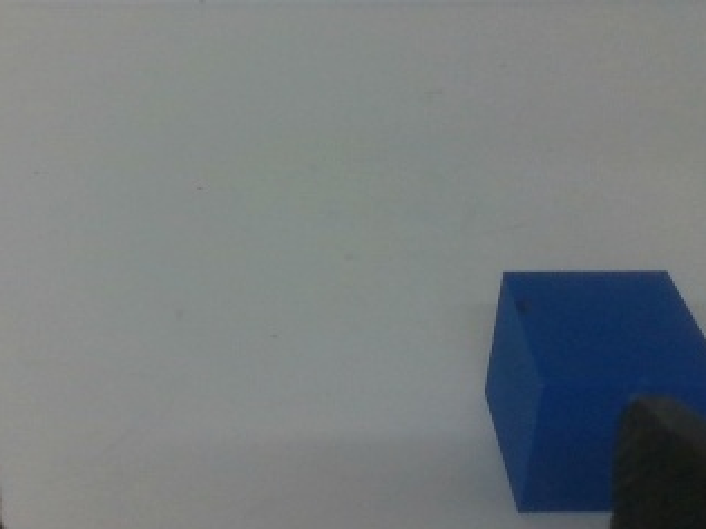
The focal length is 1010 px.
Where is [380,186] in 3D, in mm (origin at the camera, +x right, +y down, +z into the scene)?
(12, -35, 447)

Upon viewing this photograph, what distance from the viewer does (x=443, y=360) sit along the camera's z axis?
35.5 centimetres

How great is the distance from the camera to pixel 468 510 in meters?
0.301

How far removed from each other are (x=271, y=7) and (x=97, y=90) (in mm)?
143

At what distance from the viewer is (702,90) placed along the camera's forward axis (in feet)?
1.755

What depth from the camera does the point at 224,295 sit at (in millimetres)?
379

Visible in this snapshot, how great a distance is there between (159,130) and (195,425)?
201 mm

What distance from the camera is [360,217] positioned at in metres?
0.426

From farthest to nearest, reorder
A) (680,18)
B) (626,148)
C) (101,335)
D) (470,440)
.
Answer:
(680,18), (626,148), (101,335), (470,440)

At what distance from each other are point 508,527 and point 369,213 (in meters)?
0.169

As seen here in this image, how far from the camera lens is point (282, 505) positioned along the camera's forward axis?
299 mm

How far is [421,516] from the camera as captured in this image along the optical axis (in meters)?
0.298

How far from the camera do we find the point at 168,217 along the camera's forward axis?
0.421 m

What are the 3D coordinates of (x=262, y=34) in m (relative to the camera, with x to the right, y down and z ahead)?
(-0.052, -0.134, 0.580)

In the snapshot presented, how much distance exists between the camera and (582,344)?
0.936 ft

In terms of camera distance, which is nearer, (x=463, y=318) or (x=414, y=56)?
(x=463, y=318)

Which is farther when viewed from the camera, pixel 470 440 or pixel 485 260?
pixel 485 260

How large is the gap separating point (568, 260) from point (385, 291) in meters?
0.076

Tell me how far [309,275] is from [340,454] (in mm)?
93

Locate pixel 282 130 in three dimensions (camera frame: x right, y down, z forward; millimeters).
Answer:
(-34, -65, 486)

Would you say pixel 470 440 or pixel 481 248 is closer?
pixel 470 440

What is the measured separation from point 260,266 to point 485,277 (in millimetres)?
87

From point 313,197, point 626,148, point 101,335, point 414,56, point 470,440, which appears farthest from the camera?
point 414,56
